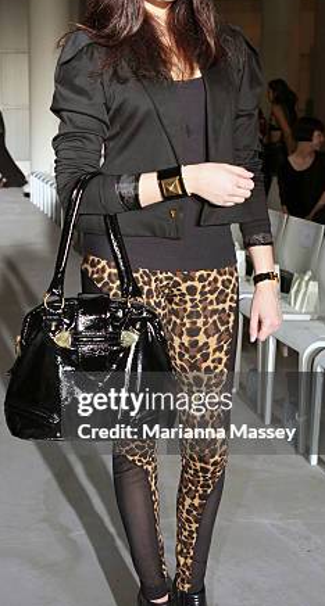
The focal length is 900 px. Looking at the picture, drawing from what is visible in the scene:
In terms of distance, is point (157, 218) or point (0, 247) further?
point (0, 247)

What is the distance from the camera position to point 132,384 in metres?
1.86

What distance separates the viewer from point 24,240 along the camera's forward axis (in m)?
9.83

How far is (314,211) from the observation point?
6.17 meters

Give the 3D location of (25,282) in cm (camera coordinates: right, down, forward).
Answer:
(-111, -17, 734)

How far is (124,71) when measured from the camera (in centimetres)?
178

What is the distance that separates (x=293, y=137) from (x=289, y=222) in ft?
5.27

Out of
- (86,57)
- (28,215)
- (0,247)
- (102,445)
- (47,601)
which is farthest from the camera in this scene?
(28,215)

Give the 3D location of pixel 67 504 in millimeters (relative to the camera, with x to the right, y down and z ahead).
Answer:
(-335, 710, 3224)

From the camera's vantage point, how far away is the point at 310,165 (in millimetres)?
6162

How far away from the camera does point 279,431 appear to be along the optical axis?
157 inches

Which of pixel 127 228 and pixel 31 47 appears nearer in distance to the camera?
pixel 127 228

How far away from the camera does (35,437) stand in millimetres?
1893

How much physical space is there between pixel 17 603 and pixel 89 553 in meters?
0.33

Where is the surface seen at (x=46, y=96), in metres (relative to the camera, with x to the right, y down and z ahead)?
(-1.73, -3.09, 13.44)

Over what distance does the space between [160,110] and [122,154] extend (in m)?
0.12

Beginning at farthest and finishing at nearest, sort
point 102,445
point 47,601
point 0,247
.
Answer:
point 0,247
point 102,445
point 47,601

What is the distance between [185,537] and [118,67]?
1.11 meters

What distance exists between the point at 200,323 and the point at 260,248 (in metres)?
0.23

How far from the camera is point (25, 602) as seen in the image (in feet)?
8.47

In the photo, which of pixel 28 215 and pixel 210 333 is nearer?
pixel 210 333

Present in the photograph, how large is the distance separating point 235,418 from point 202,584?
1.99m

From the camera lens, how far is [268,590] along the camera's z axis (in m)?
2.64
